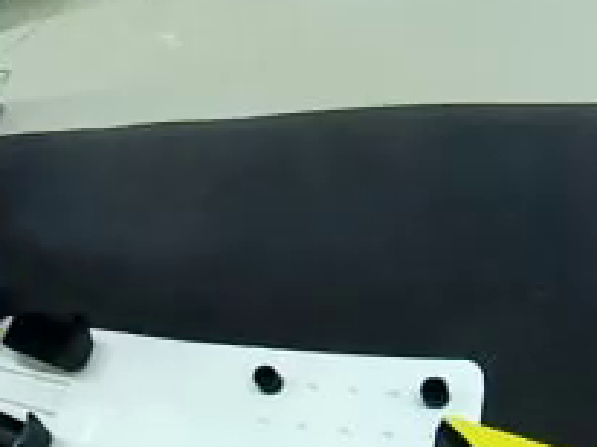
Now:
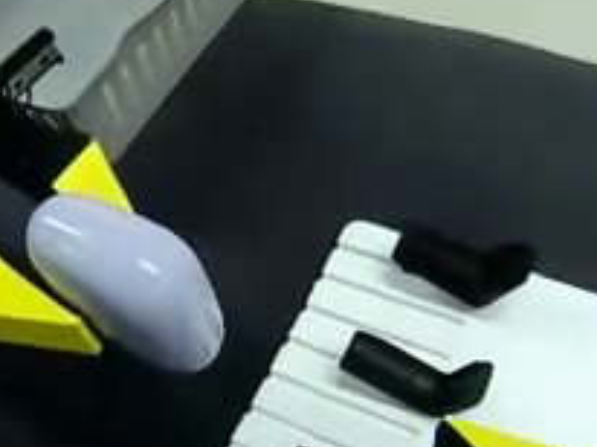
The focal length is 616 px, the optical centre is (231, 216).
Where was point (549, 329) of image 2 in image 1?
[138, 381]
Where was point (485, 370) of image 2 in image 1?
[36, 421]
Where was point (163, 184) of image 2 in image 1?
out of view
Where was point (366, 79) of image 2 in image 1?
[48, 196]
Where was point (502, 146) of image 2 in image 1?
[135, 226]
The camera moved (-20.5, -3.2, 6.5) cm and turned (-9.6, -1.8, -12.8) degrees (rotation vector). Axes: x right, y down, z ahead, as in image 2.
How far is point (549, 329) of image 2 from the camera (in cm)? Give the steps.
In image 1: (138, 381)
Lens distortion: too large to triangulate
Depth: about 26.5 cm
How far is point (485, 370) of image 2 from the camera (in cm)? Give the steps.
In image 1: (36, 421)
Lens distortion: too large to triangulate
Depth: about 23.0 cm
